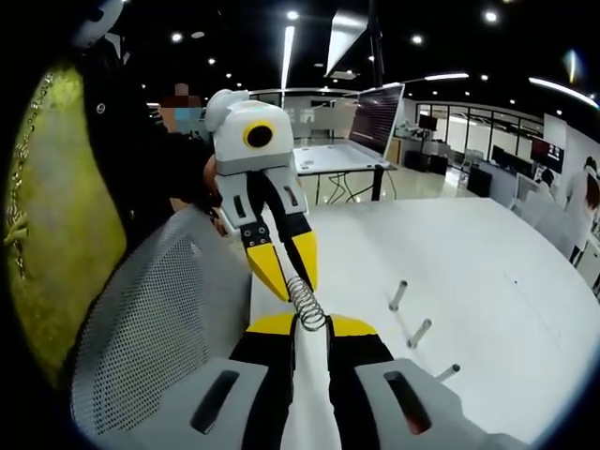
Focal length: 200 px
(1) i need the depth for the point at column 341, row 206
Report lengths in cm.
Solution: 62
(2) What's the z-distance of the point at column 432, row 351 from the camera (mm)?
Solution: 203
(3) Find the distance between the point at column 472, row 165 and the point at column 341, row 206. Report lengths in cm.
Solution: 499
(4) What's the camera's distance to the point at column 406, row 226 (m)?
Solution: 0.51
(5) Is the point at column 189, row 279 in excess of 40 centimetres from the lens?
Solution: no
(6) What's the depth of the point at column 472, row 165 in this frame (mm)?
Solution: 3400
